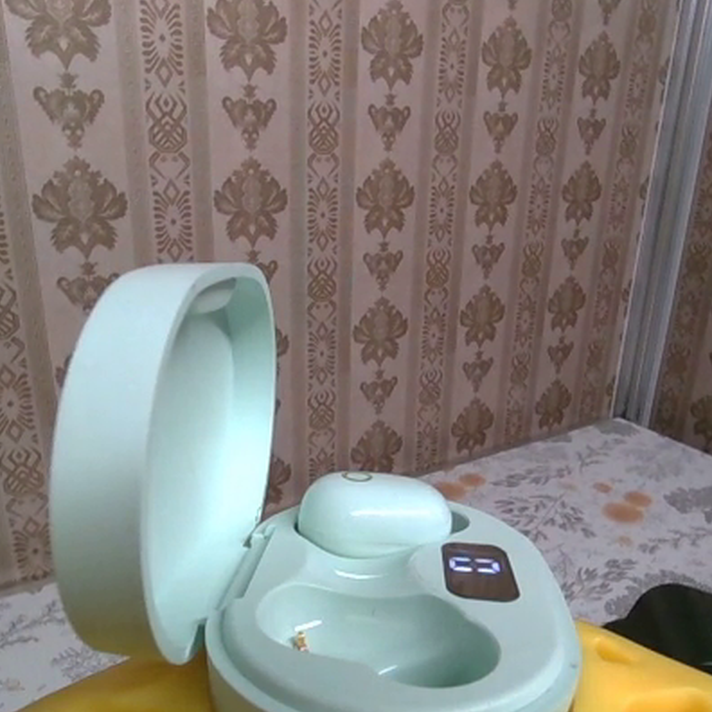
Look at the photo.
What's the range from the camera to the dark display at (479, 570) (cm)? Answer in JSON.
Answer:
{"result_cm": 8}
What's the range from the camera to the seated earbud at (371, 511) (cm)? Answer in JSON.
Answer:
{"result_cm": 9}
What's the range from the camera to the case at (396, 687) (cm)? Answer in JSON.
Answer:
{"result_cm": 6}
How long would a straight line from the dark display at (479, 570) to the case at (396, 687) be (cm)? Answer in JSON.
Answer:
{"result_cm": 3}
